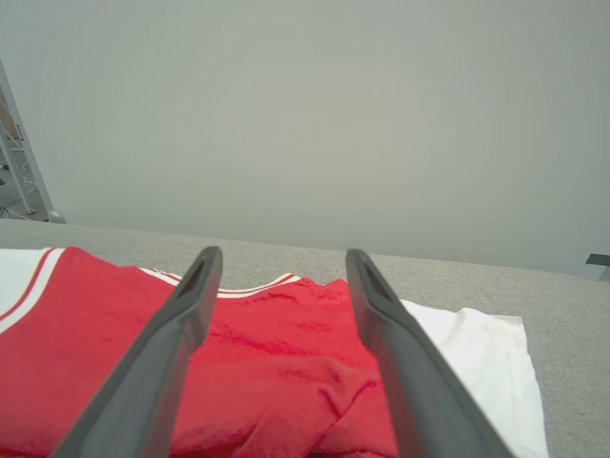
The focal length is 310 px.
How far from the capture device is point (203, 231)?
661 millimetres

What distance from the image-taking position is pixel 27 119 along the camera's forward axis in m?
0.600

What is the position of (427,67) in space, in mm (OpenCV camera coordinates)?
(175, -232, 460)

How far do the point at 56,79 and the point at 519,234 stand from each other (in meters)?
0.899

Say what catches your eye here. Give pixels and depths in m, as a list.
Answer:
- plain pale wall (311, 128): 0.524 m

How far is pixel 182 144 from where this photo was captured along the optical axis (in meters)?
0.572

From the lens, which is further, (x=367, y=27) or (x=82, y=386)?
(x=367, y=27)

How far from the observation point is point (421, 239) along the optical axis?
0.591 meters

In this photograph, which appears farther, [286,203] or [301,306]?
[286,203]

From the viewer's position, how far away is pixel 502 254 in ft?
1.908

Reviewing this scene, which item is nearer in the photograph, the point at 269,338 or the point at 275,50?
the point at 269,338

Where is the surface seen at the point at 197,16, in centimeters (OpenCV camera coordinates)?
(-16.8, -33.3, 46.5)

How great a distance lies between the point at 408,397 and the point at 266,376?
16.8cm

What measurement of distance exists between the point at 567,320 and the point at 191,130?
58.3 cm

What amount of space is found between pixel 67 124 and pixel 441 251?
0.785 m

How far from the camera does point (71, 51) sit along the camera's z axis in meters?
0.516

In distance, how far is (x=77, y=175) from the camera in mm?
649

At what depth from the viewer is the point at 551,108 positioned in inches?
18.24
